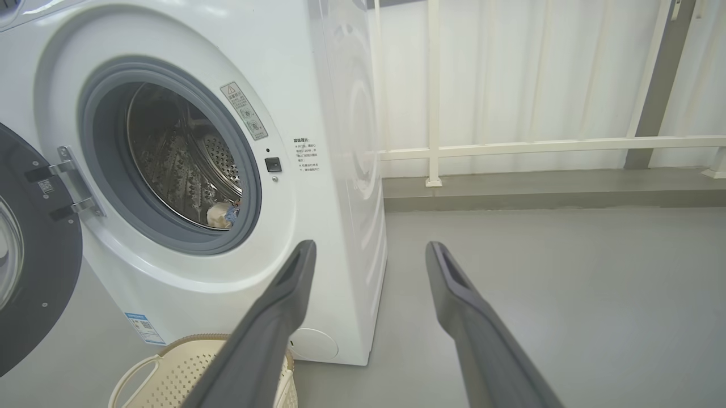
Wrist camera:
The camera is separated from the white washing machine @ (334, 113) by 0.385 m.
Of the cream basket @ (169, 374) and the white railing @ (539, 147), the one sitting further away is the white railing.
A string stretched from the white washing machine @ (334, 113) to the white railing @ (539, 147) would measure 1.143 m.
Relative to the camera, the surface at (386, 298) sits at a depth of 0.790 m.
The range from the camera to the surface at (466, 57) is 1.121 m.
